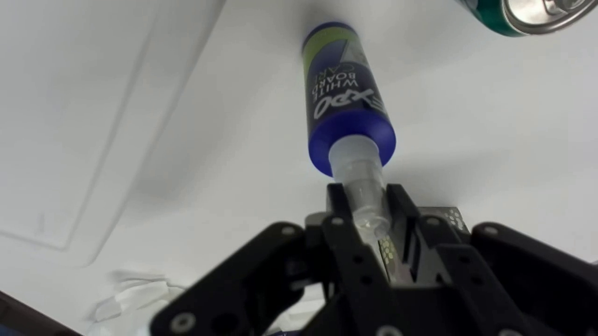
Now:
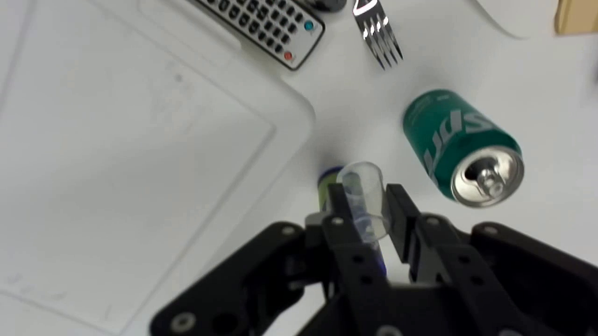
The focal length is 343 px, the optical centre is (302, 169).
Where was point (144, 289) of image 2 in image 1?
[77, 189]
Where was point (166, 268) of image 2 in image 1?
[96, 158]
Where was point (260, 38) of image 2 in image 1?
out of view
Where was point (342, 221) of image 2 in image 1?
on the gripper
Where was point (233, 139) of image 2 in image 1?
out of view
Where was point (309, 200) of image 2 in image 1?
[292, 75]
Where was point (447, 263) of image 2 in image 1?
on the gripper
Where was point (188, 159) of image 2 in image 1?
out of view
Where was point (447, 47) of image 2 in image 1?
out of view
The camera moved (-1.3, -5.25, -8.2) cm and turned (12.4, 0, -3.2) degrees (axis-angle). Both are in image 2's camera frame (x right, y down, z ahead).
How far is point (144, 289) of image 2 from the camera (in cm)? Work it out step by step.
Same point in image 1: (77, 189)
Lens distortion: small
Without the rotation = (77, 189) rotated by (-12.4, 0, 3.2) degrees = (67, 252)
Disparity in x = 67 - 144 = -77 px
Pixels from centre = 67 - 302 = -235 px
Depth = (focal length · move right - pixels from centre · move ahead) / disparity = (343 · (-1.3) - (-235) · (-8.2)) / (-77) = (-445.9 - 1927) / (-77) = -2372.9 / (-77) = 30.8 cm
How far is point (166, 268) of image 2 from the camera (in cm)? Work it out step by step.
Same point in image 1: (96, 158)
Lens distortion: small
Without the rotation = (96, 158) rotated by (-12.4, 0, 3.2) degrees = (92, 221)
Disparity in x = 92 - 166 = -74 px
Pixels from centre = 92 - 302 = -210 px
Depth = (focal length · move right - pixels from centre · move ahead) / disparity = (343 · (-1.3) - (-210) · (-8.2)) / (-74) = (-445.9 - 1722) / (-74) = -2167.9 / (-74) = 29.3 cm
